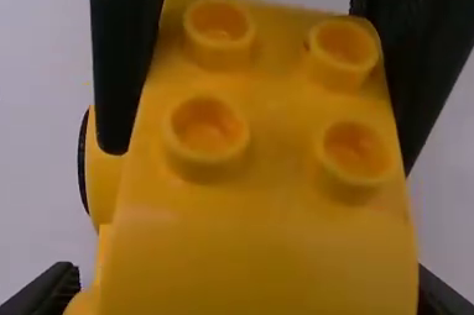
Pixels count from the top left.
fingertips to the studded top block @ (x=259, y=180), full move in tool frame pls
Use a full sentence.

The end effector reaches the studded top block @ (x=259, y=180) with its fingertips after moving 0.003 metres to the right, 0.043 metres up and 0.026 metres back.

